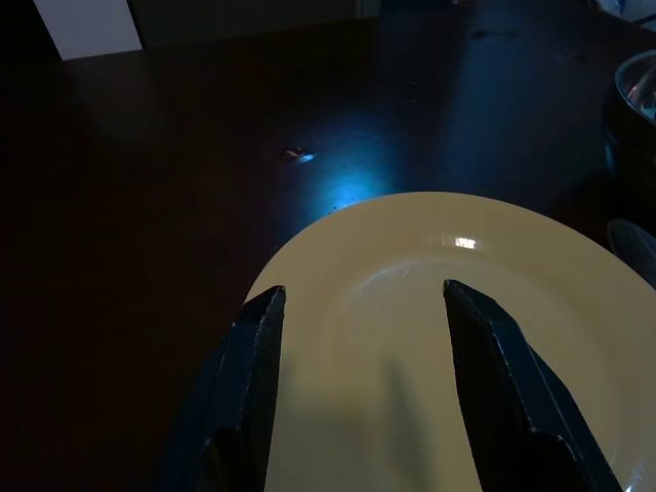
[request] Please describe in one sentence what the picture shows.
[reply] The picture shows the two dark fingers of a gripper above a round, light-coloured plate on a dark surface, with part of a shiny, rounded container visible at the right edge.
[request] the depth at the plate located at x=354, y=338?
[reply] The camera is 20.2 centimetres from the plate located at x=354, y=338.
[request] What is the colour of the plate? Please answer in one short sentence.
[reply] The plate is pale yellow.
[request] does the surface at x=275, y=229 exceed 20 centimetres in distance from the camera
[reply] Yes.
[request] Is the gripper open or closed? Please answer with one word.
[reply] Open
